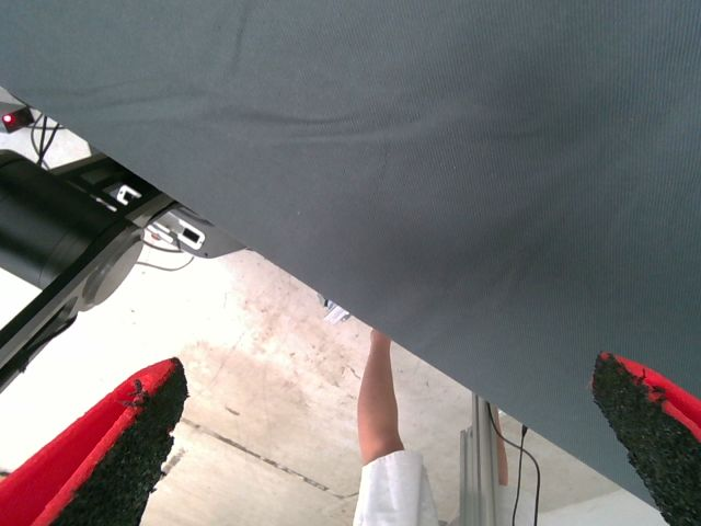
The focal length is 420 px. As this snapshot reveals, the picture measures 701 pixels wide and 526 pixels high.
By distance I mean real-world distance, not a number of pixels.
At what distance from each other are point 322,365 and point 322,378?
93mm

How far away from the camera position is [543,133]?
16.7 cm

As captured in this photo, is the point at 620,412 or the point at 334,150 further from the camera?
the point at 334,150

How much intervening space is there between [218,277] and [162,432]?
150.0 centimetres

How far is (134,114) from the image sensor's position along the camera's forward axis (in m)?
0.193

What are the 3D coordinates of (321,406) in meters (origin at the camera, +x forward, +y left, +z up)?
(1.926, 0.147, -0.615)

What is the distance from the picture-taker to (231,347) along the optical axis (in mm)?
1770

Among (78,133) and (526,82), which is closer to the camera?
(526,82)

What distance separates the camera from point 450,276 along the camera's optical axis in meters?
0.218

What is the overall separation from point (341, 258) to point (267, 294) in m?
1.342

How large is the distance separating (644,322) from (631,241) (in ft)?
0.172

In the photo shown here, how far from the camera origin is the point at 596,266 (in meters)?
0.199

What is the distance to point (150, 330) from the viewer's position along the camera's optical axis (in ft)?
5.879

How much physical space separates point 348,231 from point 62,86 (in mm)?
147

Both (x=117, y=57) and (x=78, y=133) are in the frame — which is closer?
(x=117, y=57)

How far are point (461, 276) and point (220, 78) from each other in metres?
0.145

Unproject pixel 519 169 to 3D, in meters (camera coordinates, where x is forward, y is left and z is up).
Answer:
(0.177, -0.070, 0.043)

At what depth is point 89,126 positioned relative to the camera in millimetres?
201

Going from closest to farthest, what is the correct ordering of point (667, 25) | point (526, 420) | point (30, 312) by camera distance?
point (667, 25)
point (526, 420)
point (30, 312)

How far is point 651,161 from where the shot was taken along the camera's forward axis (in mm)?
166

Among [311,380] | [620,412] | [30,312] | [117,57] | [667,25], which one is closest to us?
[620,412]

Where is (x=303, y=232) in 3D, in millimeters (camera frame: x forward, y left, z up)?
(218, 26, 20)

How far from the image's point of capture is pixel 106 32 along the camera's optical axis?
0.565 feet
